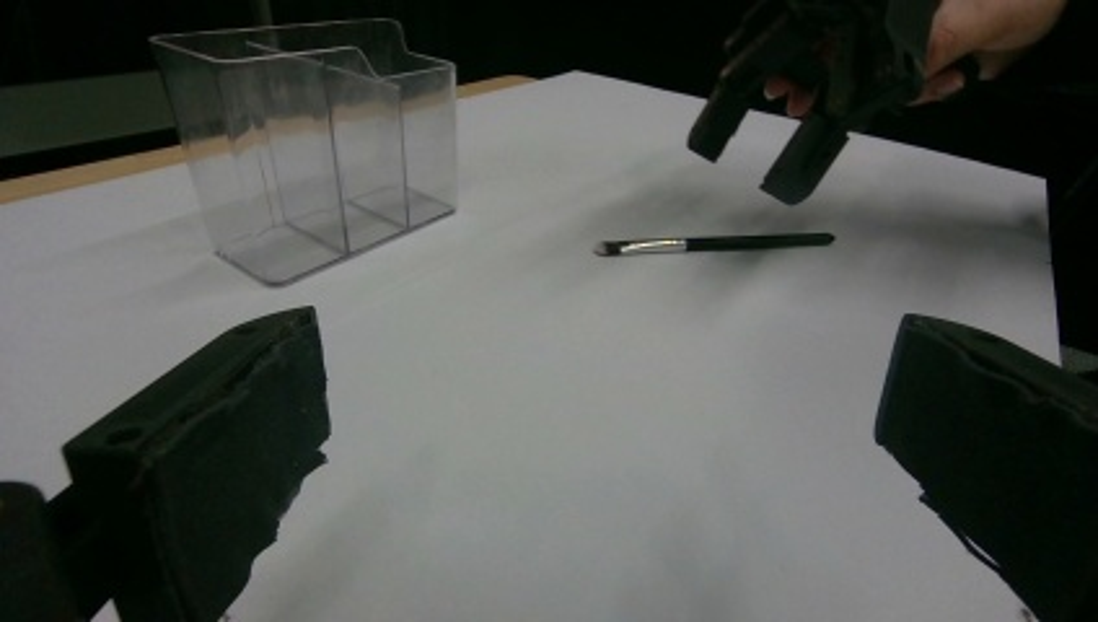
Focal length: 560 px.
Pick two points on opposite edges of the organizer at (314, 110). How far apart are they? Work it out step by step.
True size: about 13.2 cm
Edges: (186, 162), (455, 141)
Apparent size = sqrt((455 - 186)^2 + (162 - 141)^2) = 270 px
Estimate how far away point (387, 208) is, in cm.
30.3
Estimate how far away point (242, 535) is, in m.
0.071
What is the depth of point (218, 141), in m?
0.235
